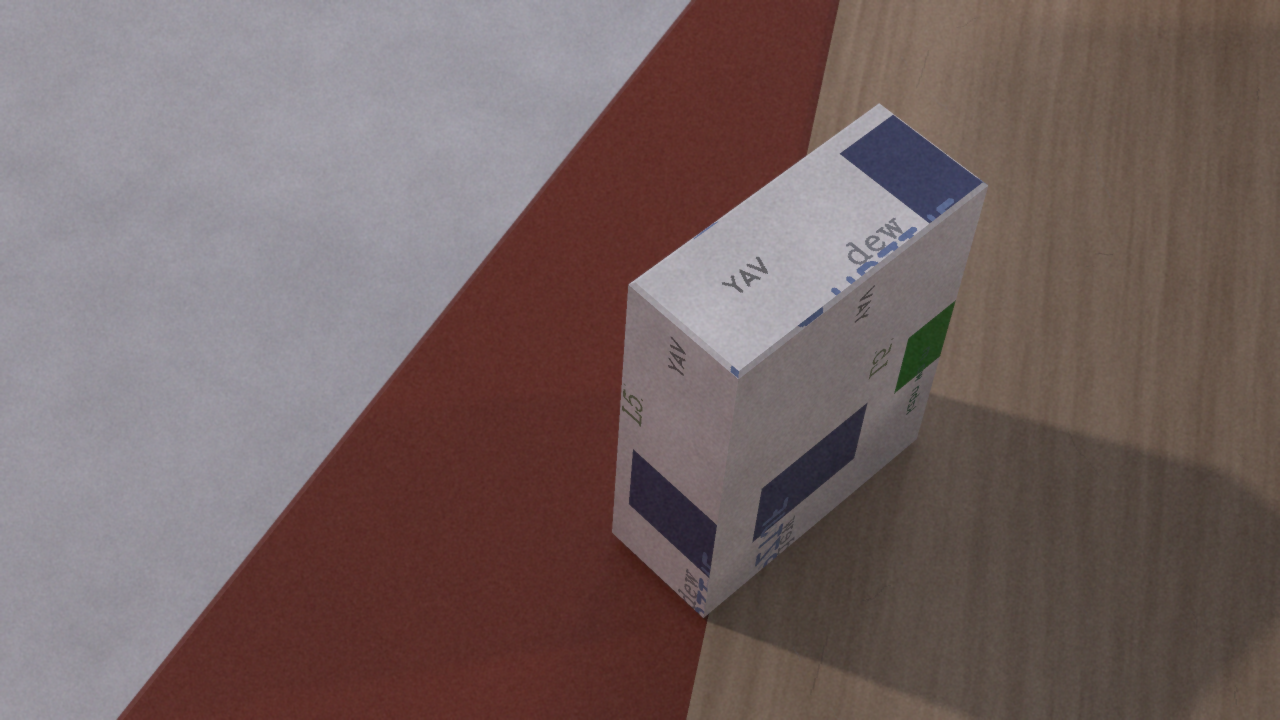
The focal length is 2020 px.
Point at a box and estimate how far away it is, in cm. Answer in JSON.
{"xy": [787, 354], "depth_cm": 34.7}
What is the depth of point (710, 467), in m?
0.364
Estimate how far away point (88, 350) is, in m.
1.316
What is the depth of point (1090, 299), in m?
0.458
